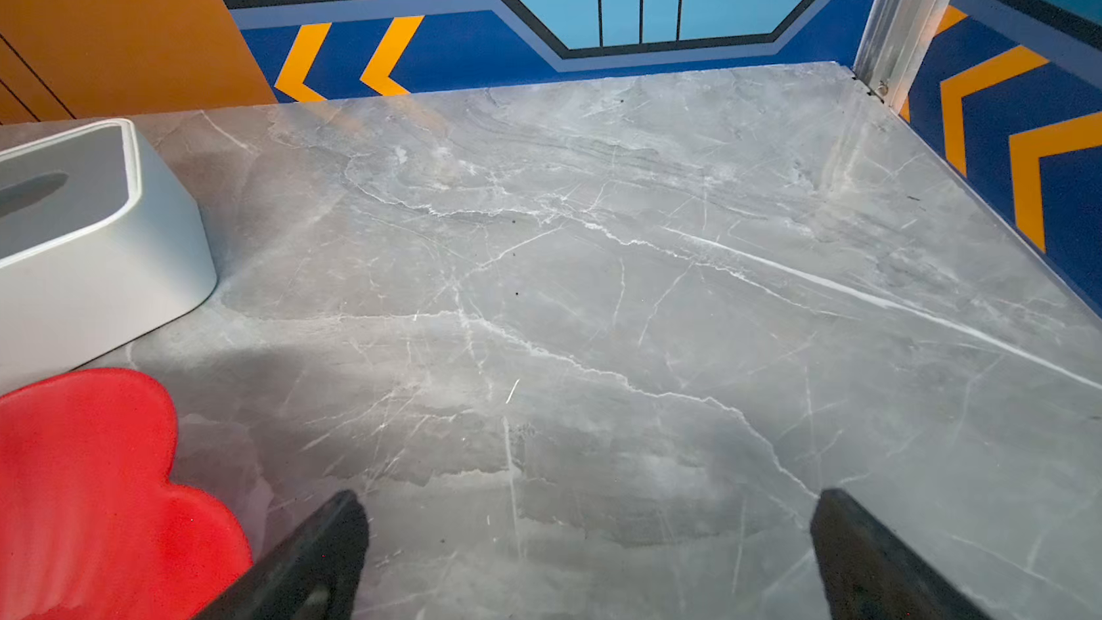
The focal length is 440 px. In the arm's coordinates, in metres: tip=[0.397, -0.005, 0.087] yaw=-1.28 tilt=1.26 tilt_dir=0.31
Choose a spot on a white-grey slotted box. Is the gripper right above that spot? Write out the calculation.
White-grey slotted box: at (95, 259)
Where the gripper would land: (602, 595)
Gap right in the image ≈ -0.232 m
Gap up in the image ≈ 0.115 m
Image right, in the arm's axes = (cos(yaw), sin(yaw)) = (cos(-1.28), sin(-1.28)) = (0.287, -0.958)
Image up, in the arm's axes = (-sin(yaw), cos(yaw)) = (0.958, 0.287)
Move = gap right × image right + gap up × image up = -0.232 × (0.287, -0.958) + 0.115 × (0.958, 0.287) = (0.044, 0.255) m
Goal = tip + move = (0.397, -0.005) + (0.044, 0.255) = (0.441, 0.250) m
Distance to move = √(0.044² + 0.255²) = 0.259 m
Lined up (within 0.02 m)? 0.259 ≥ 0.02, so no
